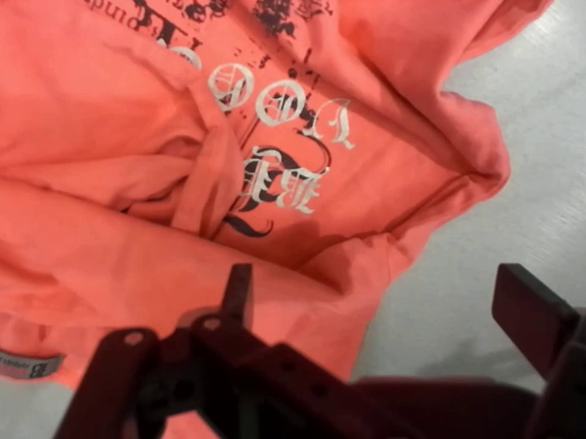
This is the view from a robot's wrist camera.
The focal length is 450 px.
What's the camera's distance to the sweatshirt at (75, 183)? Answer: 225mm
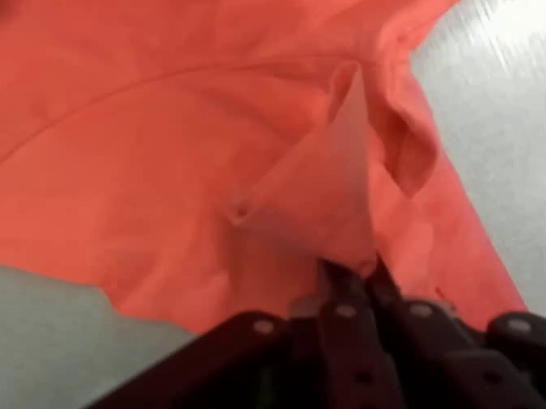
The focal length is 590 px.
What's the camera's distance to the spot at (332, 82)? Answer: 196mm
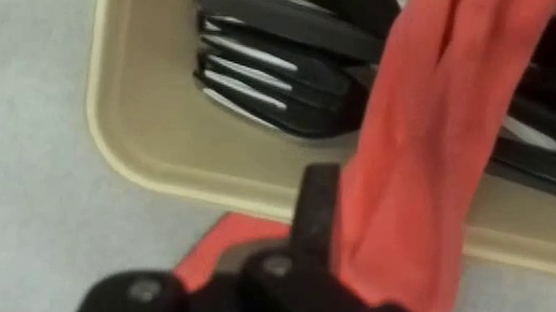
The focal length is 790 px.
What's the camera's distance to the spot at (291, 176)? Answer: 261mm
